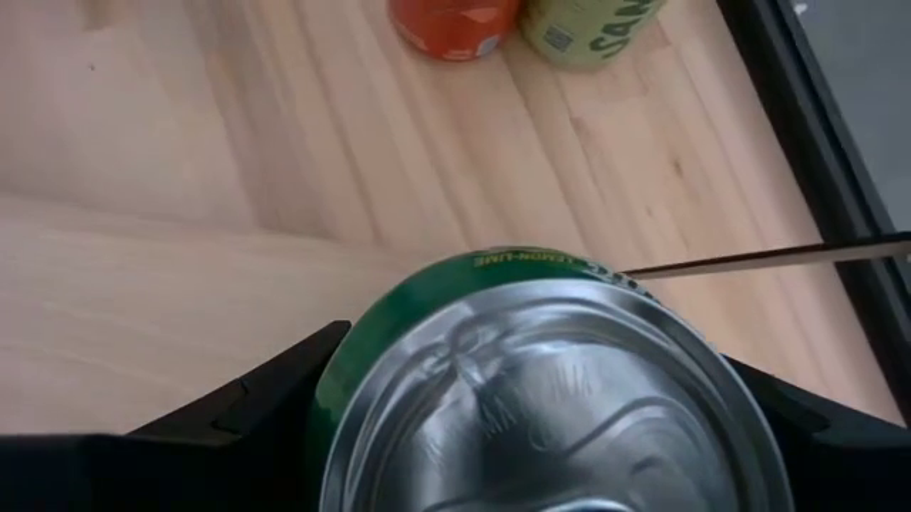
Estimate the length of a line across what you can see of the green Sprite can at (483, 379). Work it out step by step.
Actual size ≈ 6.0 cm
Endpoints: (320, 379), (738, 379)
Apparent size = 738 - 320 = 418 px
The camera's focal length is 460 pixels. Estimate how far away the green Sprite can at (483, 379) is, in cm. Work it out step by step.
Distance from the camera = focal length * actual size / apparent size = 460 * 6.0 / 418 = 6.6 cm
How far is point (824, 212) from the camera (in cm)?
24.6
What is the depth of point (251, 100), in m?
0.22
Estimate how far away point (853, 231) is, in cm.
23.8
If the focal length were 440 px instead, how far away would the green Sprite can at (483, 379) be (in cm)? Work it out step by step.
Distance from the camera = focal length * actual size / apparent size = 440 * 6.0 / 418 = 6.3 cm
